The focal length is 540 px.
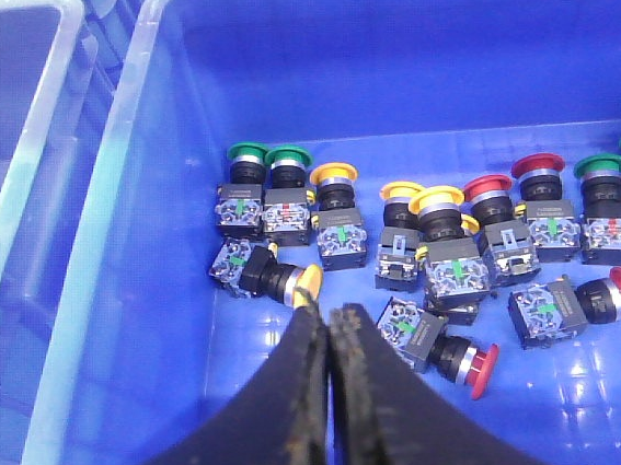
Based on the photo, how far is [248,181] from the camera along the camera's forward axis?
42.6cm

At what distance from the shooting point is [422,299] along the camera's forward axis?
38.4 centimetres

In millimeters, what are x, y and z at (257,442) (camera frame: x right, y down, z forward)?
(-6, 25, 64)

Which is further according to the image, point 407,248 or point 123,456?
point 407,248

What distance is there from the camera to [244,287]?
0.39 meters

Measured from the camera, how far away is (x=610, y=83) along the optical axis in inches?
16.02

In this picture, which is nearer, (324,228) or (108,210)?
(108,210)

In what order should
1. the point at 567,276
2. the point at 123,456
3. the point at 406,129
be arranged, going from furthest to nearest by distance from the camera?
1. the point at 406,129
2. the point at 567,276
3. the point at 123,456

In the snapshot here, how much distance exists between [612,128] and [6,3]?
464 mm

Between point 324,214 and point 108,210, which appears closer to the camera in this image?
point 108,210

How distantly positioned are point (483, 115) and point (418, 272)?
0.15 metres

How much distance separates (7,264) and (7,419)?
2.93 inches

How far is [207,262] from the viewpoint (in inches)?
15.60

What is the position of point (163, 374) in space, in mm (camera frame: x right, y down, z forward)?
(-83, 81, 312)

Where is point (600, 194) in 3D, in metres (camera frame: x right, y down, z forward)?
(0.209, -0.028, 0.384)

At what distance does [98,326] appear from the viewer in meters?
0.25

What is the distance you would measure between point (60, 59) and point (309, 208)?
193 millimetres

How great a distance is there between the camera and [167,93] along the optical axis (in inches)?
13.47

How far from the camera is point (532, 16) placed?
35.4 centimetres

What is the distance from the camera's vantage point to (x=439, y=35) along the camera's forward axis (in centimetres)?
36.8

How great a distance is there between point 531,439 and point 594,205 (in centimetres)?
16.9

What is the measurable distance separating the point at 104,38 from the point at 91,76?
4.2 cm

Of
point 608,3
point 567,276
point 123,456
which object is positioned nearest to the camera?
point 123,456
